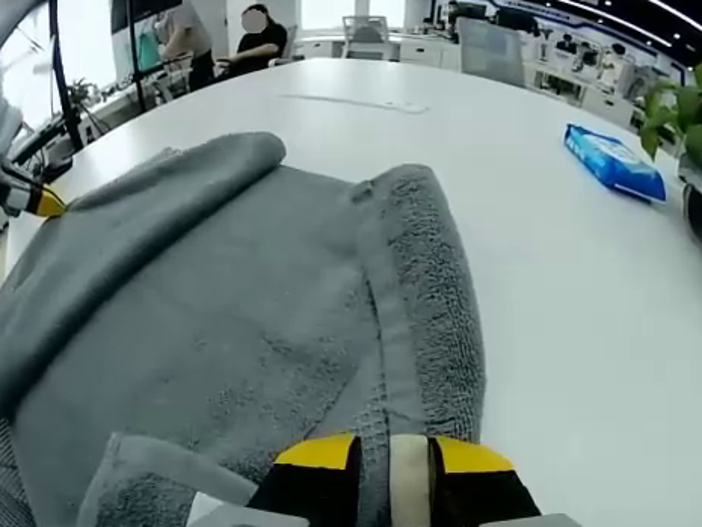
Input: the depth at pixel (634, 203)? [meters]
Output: ~0.267 m
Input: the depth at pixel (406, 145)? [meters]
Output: ~0.331 m
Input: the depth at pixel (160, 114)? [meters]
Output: ~0.600 m
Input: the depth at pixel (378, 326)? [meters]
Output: ~0.155 m
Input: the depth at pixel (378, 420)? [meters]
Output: ~0.120 m
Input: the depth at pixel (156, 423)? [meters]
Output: ~0.116 m
